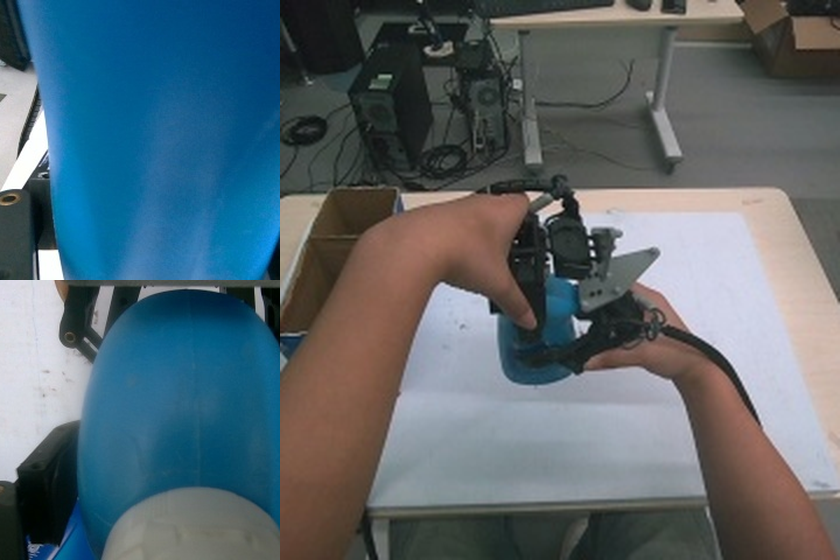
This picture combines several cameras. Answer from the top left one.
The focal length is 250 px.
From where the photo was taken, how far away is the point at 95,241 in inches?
2.54

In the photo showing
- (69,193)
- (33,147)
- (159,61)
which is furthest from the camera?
(33,147)

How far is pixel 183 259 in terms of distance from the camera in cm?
6.4

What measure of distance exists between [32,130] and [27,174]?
0.089 metres

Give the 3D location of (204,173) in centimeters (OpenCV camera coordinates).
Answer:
(1.2, 0.6, 5.0)

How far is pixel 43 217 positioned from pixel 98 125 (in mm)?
49

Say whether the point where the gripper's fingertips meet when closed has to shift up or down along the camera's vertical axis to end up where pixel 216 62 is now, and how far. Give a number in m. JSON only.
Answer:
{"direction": "up", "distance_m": 0.018}

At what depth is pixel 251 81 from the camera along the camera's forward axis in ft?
0.137

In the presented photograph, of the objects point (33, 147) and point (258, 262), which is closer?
point (258, 262)

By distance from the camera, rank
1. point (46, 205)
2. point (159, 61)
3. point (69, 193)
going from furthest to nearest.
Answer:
point (46, 205) > point (69, 193) > point (159, 61)

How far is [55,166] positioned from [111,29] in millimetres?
36

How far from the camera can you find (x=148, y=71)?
0.133 feet

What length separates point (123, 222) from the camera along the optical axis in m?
0.059

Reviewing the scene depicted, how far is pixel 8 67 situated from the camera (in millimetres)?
1986

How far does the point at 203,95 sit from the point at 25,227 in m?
0.054

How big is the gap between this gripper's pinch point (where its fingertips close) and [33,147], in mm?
254

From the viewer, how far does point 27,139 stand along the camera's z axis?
33.9 cm

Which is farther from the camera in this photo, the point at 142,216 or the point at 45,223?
the point at 45,223

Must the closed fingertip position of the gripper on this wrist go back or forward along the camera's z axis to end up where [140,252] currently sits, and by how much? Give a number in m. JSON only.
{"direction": "back", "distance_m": 0.050}

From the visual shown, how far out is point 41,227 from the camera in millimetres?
79

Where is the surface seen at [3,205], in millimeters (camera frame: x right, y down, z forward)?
(-40, 19, 71)

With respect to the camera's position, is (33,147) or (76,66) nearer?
(76,66)

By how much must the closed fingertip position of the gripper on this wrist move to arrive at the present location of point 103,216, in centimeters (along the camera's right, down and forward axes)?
(-0.5, 1.2, -5.3)

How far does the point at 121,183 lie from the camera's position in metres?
0.053

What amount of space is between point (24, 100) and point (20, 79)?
330 mm

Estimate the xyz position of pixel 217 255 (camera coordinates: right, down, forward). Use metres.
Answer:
(0.019, 0.028, 0.064)
